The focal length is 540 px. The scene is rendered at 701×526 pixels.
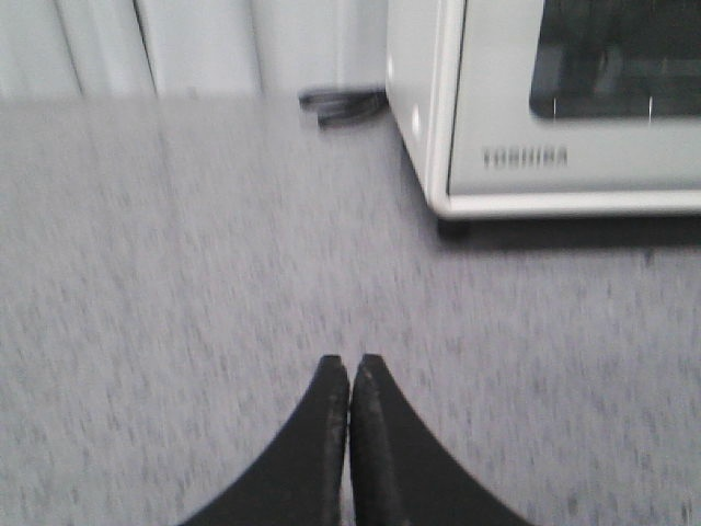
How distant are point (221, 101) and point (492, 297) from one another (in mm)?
386

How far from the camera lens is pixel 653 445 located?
0.590 feet

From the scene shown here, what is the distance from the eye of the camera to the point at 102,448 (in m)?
0.184

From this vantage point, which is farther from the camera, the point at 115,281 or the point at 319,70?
the point at 319,70

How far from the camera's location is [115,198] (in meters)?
0.354

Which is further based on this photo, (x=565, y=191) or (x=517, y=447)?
(x=565, y=191)

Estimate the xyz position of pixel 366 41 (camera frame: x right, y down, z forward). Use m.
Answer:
(0.015, -0.200, 0.543)

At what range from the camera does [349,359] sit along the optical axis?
0.219 m

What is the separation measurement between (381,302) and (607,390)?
0.098 m

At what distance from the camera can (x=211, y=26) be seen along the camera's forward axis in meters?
0.529

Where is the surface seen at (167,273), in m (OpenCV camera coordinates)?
(-0.094, 0.016, 0.277)

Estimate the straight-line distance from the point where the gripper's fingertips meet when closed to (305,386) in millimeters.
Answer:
95

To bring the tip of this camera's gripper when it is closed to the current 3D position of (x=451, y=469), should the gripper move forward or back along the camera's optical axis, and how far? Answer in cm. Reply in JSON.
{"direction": "back", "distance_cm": 4.4}

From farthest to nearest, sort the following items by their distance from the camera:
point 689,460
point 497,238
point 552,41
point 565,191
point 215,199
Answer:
point 215,199 → point 497,238 → point 565,191 → point 552,41 → point 689,460

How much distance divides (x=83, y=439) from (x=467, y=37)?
0.214 m

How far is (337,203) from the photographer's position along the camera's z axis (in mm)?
344

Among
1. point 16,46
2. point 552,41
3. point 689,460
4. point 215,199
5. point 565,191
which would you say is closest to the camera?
point 689,460

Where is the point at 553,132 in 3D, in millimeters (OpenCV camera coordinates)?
(94, -51, 252)

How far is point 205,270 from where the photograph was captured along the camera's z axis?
0.914ft

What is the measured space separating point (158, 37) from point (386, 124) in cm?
24.5

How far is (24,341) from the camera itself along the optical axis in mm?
233

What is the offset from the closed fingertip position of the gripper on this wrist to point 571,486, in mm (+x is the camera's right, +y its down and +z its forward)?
(68, 42, 52)

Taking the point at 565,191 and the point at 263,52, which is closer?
the point at 565,191

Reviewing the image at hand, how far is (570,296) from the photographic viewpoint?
25.2 centimetres

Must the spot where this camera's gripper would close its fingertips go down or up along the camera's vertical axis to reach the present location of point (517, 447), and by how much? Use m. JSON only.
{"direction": "down", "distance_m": 0.035}

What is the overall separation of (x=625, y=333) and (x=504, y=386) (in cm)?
6.5

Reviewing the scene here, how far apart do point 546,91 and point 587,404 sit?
0.134m
